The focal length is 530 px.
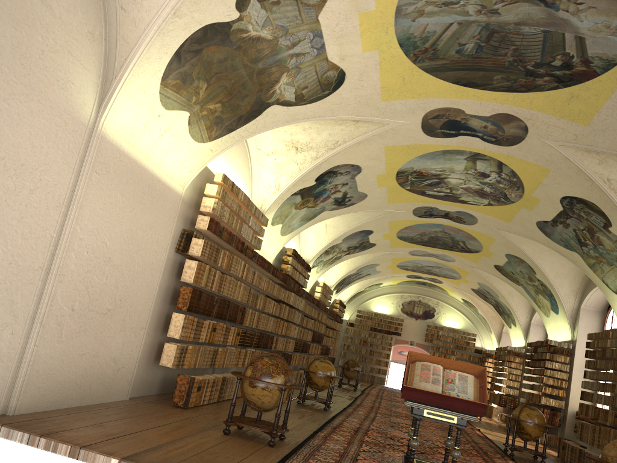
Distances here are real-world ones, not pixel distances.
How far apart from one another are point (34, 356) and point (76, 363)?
1073 millimetres

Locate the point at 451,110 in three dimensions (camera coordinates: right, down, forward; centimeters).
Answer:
(324, -297, 1208)

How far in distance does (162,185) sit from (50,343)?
3540mm

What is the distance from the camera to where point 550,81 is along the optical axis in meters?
10.0

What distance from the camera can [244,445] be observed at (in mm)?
8271

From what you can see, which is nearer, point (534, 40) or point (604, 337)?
point (534, 40)

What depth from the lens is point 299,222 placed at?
1797 cm

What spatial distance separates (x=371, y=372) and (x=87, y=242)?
107 ft

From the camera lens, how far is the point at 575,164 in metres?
12.5

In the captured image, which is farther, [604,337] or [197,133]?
[604,337]

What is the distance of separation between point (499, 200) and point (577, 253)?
2920 mm

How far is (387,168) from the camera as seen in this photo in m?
15.8

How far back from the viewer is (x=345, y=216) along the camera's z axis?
69.3 ft

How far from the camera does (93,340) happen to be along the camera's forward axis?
8.54 metres

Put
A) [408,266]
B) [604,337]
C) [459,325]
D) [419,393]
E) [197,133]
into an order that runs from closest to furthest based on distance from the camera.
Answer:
[419,393] → [197,133] → [604,337] → [408,266] → [459,325]

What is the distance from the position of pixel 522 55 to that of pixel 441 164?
19.3 feet

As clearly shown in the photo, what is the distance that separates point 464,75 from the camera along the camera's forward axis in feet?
34.7

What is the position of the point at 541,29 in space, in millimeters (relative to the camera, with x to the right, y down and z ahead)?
(3825, -3477, 8752)

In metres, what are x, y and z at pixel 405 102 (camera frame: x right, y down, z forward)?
(2.14, -3.10, 11.84)

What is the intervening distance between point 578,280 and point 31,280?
19.1 metres

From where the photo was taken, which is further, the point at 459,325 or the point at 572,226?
the point at 459,325

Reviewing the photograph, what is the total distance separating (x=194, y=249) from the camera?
1095 centimetres

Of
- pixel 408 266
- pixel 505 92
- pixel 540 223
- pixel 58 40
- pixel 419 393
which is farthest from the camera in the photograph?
pixel 408 266
